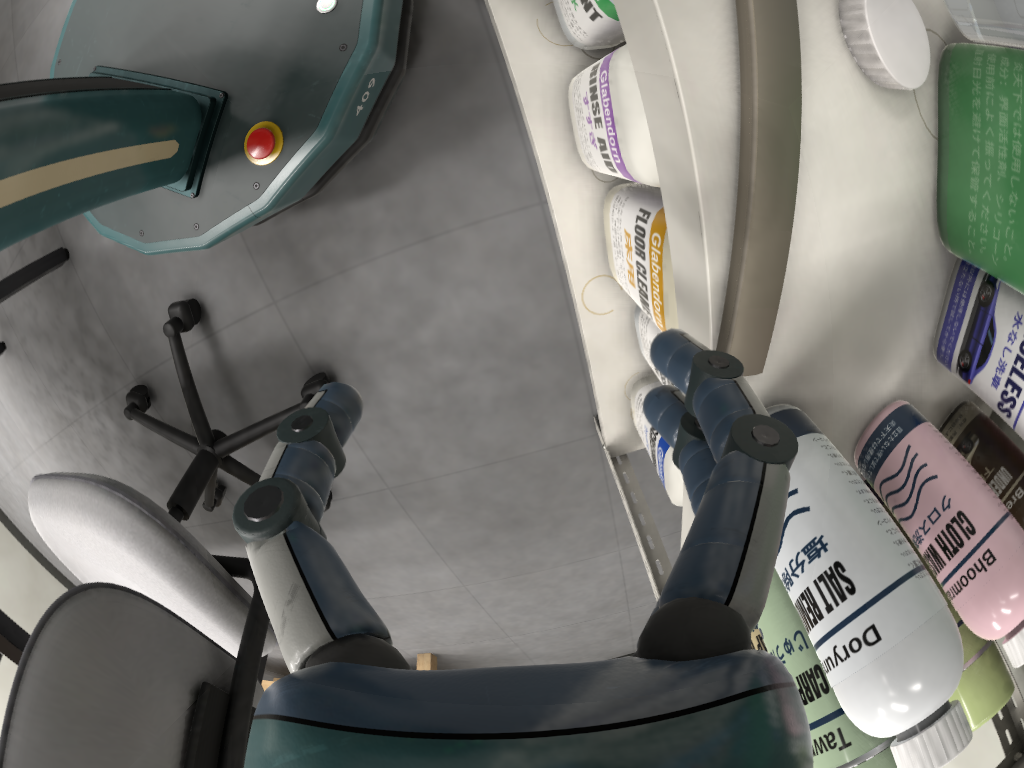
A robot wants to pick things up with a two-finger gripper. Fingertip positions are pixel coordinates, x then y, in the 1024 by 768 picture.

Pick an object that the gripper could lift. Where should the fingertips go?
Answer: [[261, 170], [263, 116]]

